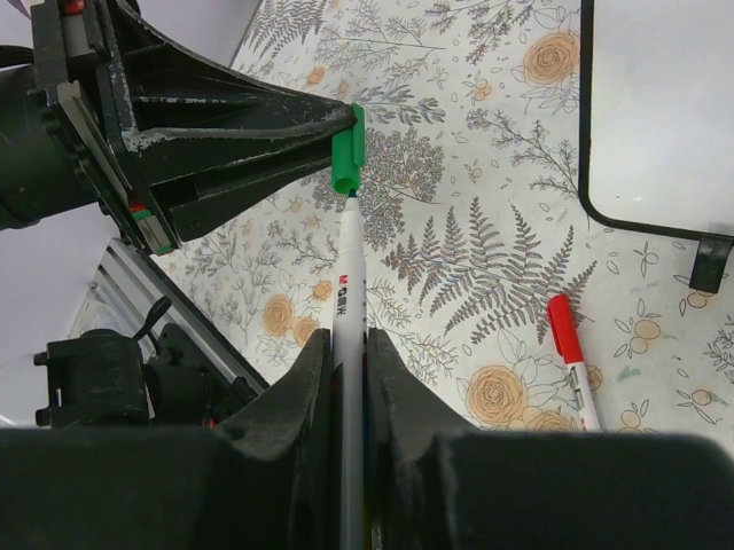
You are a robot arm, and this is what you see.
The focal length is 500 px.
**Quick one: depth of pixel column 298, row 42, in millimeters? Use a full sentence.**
In camera coordinates, pixel column 298, row 42 has a depth of 521 mm.

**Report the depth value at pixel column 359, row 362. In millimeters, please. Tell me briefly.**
Pixel column 359, row 362 sits 121 mm from the camera.

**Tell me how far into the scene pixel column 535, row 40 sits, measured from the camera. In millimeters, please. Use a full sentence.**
The image puts pixel column 535, row 40 at a depth of 362 mm.

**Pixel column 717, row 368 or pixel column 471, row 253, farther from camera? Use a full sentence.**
Ranking pixel column 717, row 368 and pixel column 471, row 253 by depth, the farther comes out as pixel column 471, row 253.

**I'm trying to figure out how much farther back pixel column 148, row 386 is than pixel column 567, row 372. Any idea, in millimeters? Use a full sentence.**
Behind pixel column 567, row 372, at a greater camera distance, sits pixel column 148, row 386, by 127 mm.

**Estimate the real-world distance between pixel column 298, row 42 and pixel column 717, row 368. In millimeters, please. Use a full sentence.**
Pixel column 298, row 42 and pixel column 717, row 368 are 467 mm apart.

